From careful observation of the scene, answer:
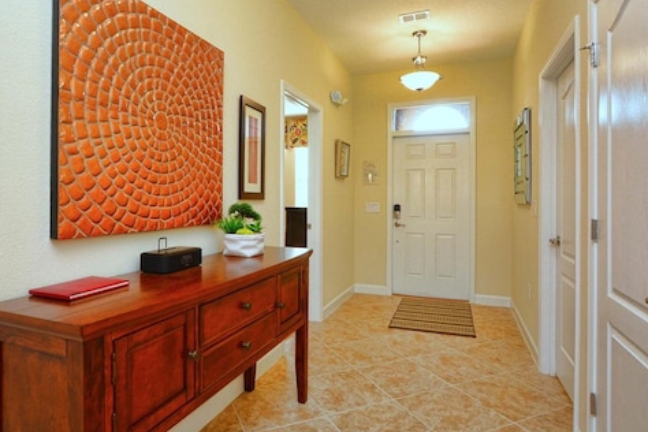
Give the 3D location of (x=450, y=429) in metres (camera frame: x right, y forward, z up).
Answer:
(0.65, 2.22, -1.10)

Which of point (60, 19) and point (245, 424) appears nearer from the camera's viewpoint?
point (60, 19)

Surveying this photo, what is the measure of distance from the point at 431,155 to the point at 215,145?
341cm

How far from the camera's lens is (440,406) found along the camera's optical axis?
2459mm

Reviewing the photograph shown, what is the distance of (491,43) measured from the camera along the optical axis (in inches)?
161

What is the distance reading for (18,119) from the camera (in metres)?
1.19

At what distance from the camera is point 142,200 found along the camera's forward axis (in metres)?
1.64

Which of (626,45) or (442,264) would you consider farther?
(442,264)

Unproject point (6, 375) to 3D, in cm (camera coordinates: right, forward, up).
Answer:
(-90, 112, -45)

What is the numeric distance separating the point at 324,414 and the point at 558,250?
1820 millimetres

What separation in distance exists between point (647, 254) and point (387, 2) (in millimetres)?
2610

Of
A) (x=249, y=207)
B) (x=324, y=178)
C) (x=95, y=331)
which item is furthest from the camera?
(x=324, y=178)

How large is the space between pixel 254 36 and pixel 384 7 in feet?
4.04

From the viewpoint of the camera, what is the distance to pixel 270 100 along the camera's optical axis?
285cm

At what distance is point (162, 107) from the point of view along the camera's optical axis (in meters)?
1.73

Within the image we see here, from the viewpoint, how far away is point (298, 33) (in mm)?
3348

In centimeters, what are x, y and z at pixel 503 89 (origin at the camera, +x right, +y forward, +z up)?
(200, 463, 142)

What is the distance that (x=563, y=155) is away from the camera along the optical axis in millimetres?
2628

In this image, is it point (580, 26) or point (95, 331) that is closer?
point (95, 331)

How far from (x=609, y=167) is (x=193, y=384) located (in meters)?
1.72

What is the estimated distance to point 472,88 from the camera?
186 inches

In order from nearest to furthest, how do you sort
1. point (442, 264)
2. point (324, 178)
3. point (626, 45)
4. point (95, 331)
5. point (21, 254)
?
1. point (95, 331)
2. point (21, 254)
3. point (626, 45)
4. point (324, 178)
5. point (442, 264)

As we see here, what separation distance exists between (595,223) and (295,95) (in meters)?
2.32
